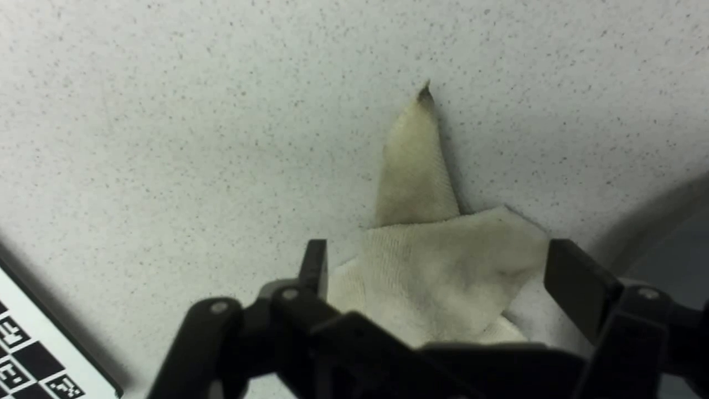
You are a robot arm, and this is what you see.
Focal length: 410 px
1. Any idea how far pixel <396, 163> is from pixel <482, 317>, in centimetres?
13.8 cm
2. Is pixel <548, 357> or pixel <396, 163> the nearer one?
pixel <548, 357>
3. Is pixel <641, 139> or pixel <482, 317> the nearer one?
pixel <641, 139>
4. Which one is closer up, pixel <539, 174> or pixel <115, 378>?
pixel <539, 174>
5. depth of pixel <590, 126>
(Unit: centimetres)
24.4 cm
